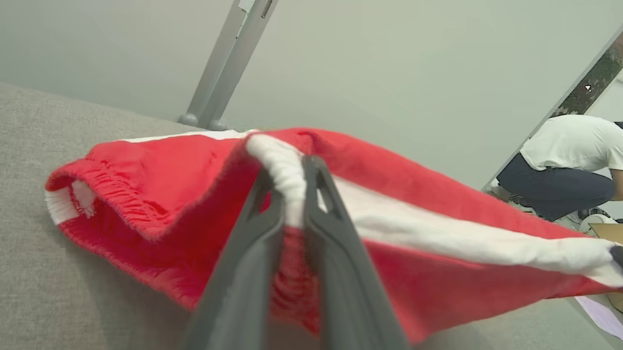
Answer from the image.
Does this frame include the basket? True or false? false
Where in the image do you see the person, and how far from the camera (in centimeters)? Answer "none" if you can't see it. (574, 163), 225.5 cm
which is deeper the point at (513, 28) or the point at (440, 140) the point at (440, 140)
